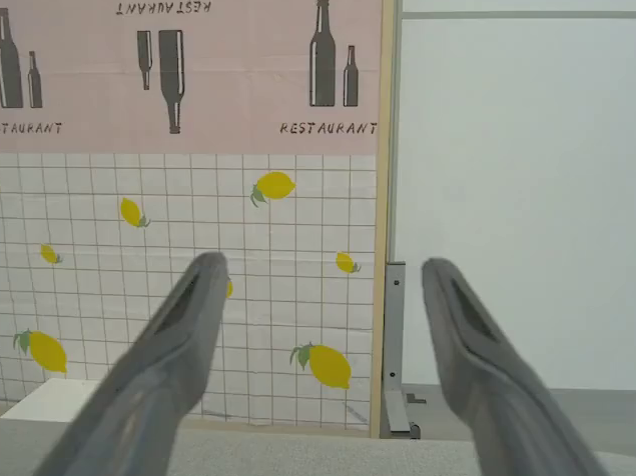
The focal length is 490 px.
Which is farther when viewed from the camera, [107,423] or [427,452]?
[427,452]

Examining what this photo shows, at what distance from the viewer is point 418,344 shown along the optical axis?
114.5 cm

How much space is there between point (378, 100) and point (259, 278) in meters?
0.402

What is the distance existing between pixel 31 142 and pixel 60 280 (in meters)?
0.284

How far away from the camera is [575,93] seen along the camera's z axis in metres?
1.029

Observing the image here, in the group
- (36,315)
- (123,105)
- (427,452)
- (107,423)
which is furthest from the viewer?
(36,315)

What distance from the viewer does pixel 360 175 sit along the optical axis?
906 millimetres

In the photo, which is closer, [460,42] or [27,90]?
[27,90]

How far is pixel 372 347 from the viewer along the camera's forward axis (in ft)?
3.189

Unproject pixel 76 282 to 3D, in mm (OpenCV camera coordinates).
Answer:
(-498, 92, 998)

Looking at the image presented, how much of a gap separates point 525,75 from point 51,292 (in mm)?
1087

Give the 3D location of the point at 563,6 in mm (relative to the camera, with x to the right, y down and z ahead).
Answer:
(498, -472, 994)

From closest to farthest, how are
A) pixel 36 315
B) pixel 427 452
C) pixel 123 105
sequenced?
pixel 427 452
pixel 123 105
pixel 36 315

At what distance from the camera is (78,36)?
2.932ft

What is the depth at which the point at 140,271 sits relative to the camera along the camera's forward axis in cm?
98.2

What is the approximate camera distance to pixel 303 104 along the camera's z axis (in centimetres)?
88.9

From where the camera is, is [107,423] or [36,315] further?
[36,315]

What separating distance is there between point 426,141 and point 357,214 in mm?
277

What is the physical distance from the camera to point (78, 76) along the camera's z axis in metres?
0.909

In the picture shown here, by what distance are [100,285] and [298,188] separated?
1.498ft

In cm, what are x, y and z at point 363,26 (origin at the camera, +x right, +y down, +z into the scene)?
(7.7, -37.2, 85.6)

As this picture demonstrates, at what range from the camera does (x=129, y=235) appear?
968mm

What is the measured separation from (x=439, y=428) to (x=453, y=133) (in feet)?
2.092
